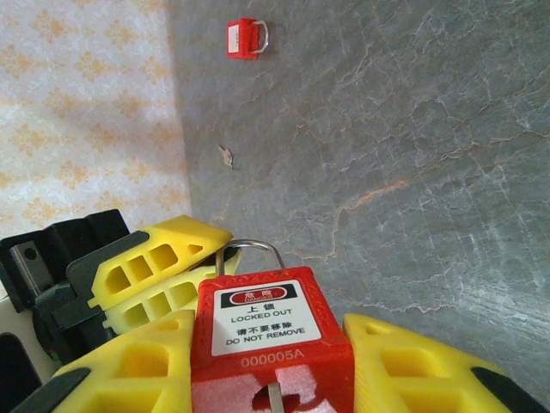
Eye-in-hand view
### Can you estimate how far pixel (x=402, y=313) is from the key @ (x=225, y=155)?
around 34.3 cm

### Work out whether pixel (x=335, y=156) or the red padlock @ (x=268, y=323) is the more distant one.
pixel (x=335, y=156)

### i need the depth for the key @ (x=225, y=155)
around 49.8 cm

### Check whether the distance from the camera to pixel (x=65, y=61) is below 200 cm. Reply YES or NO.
YES

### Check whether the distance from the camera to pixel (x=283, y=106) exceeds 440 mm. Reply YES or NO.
NO

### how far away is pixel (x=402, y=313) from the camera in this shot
around 23.8 cm

